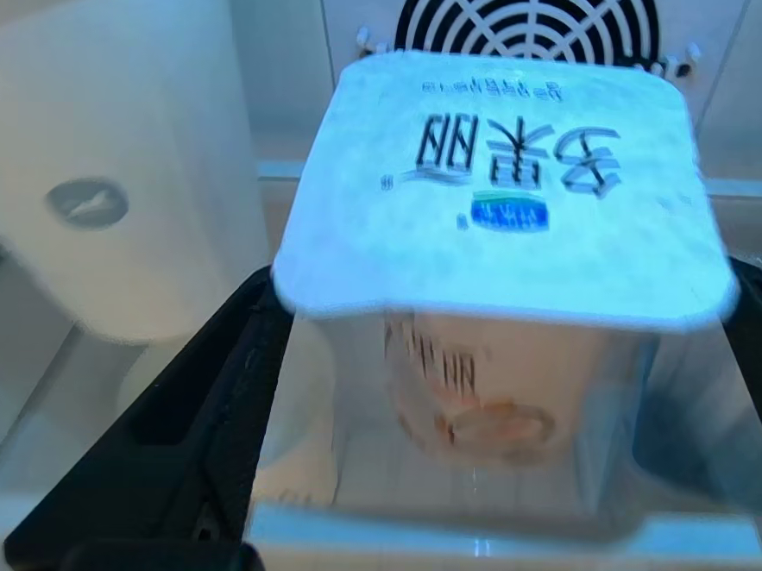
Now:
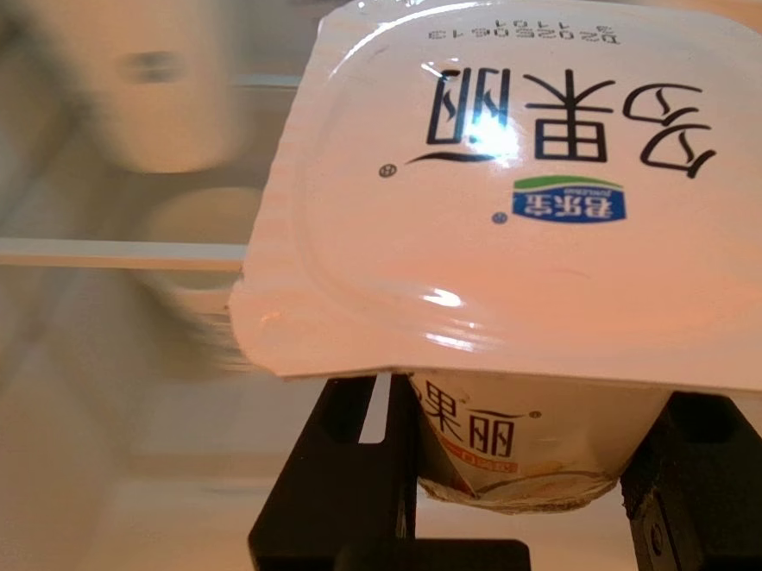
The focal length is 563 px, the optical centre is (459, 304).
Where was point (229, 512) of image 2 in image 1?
out of view
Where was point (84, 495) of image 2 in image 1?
out of view
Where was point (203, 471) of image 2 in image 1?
out of view
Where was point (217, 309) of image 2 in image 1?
hidden
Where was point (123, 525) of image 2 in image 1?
out of view
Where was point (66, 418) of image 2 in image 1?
out of view
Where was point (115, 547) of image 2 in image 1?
out of view
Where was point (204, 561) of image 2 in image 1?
out of view
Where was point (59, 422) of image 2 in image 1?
out of view
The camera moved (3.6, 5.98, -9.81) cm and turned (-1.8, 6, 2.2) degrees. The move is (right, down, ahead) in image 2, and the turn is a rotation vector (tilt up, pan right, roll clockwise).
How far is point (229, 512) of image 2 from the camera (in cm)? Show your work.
Same point in image 1: out of view, so can't triangulate
Depth by eye ≈ 28.8 cm
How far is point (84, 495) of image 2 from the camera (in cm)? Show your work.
Same point in image 1: out of view, so can't triangulate
Depth by eye ≈ 27.8 cm
